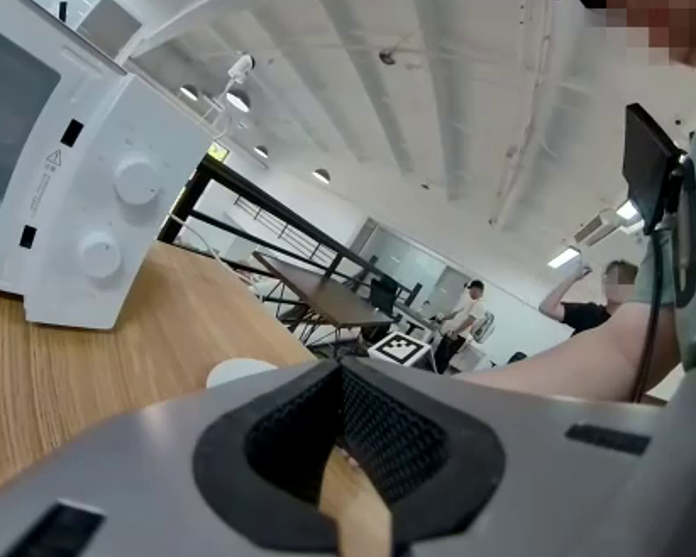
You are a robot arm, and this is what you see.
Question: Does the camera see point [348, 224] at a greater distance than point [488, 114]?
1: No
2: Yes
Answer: 2

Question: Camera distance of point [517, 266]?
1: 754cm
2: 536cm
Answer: 2

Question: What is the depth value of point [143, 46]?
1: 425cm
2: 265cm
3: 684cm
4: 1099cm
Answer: 2

